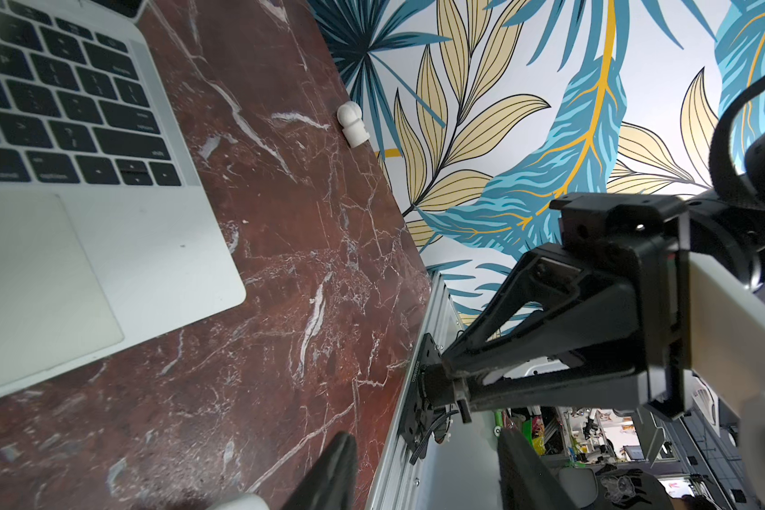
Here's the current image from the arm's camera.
**Question:** With depth held fixed, what translation aligns the gripper with the silver laptop near (x=113, y=260) (cm)? Number only. Use signs: + is right and down.
**Answer:** -19.0, -1.0

**Question:** Please report the distance between the lens and the silver laptop near (x=113, y=260). I need it in cm. Number only.
**Answer:** 18.3

